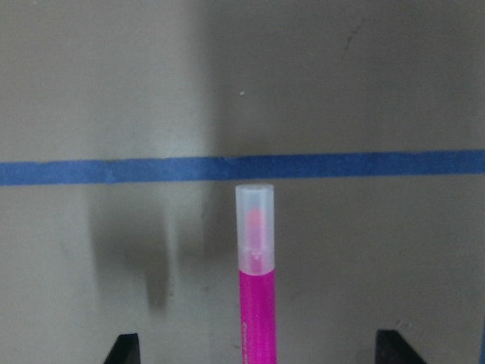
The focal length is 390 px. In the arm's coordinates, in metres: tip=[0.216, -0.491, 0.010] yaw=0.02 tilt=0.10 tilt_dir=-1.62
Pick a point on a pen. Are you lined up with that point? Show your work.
Pen: pixel (256, 316)
Where the gripper would land: (253, 330)
Offset right in the picture ≈ 0.001 m
Offset up in the picture ≈ 0.007 m
Picture right, in the arm's axes = (cos(yaw), sin(yaw)) = (cos(0.02), sin(0.02)) = (1.000, 0.020)
Picture up, in the arm's axes = (-sin(yaw), cos(yaw)) = (-0.020, 1.000)
Move = offset right * picture right + offset up * picture up = 0.001 * (1.000, 0.020) + 0.007 * (-0.020, 1.000) = (0.001, 0.007) m
Goal = tip + move = (0.216, -0.491) + (0.001, 0.007) = (0.217, -0.484) m
Length of the move = sqrt(0.001^2 + 0.007^2) = 0.007 m
Lined up (within 0.02 m)? 0.007 < 0.02, so yes
